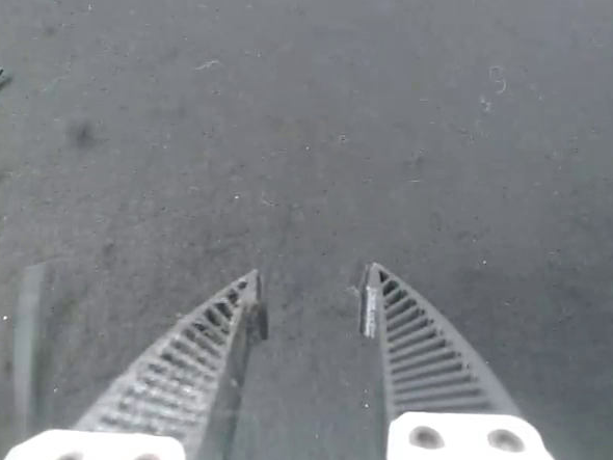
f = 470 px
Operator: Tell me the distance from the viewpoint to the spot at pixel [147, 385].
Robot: 9.1 cm
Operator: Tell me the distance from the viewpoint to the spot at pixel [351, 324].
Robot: 20.2 cm
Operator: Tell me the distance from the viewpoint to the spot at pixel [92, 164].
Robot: 25.6 cm
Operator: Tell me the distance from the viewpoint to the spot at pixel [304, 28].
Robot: 29.0 cm
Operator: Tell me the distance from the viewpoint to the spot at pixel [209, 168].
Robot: 24.8 cm
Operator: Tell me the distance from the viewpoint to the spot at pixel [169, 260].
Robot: 22.5 cm
